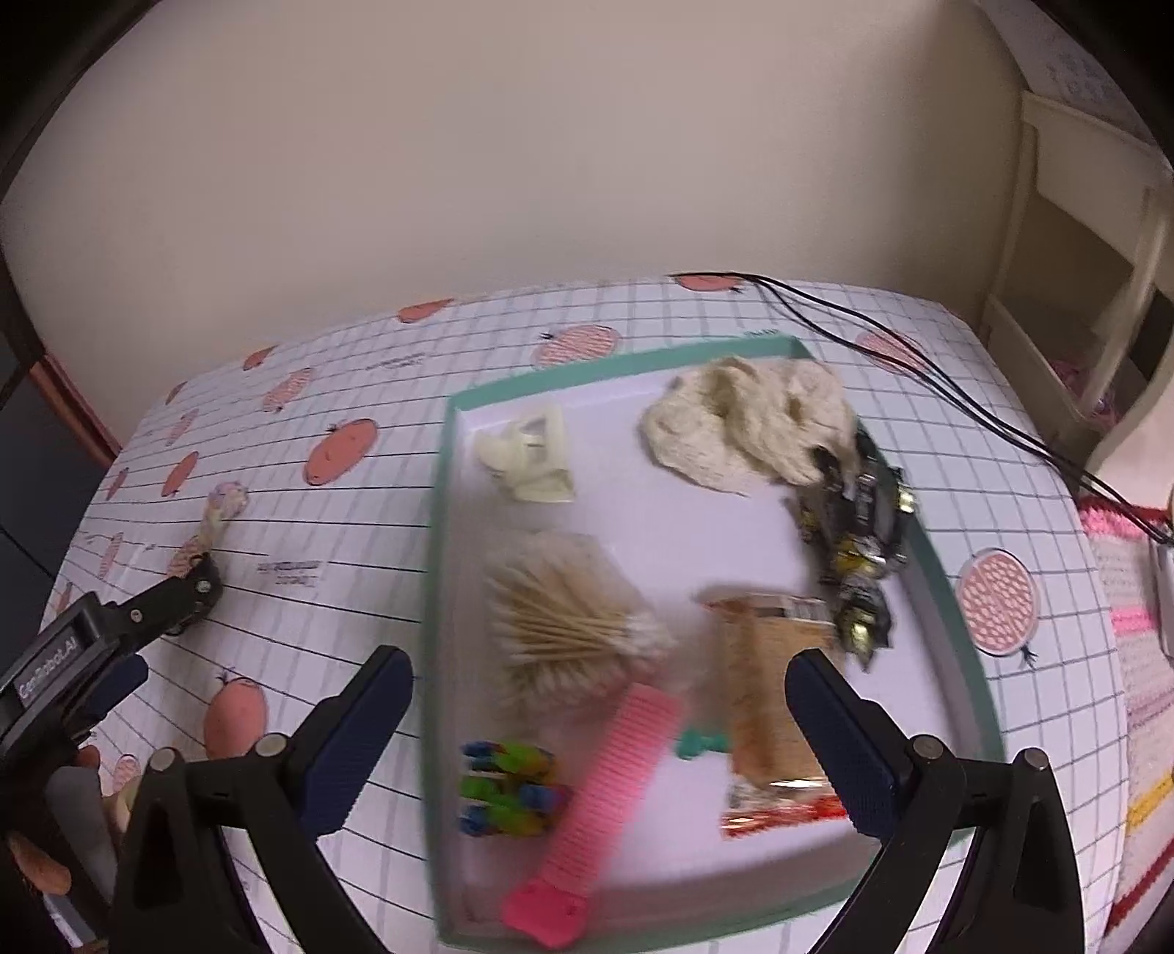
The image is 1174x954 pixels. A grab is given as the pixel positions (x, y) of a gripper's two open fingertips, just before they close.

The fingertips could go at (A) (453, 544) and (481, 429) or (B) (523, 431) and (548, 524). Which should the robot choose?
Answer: B

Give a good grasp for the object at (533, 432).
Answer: [[474, 495], [593, 448]]

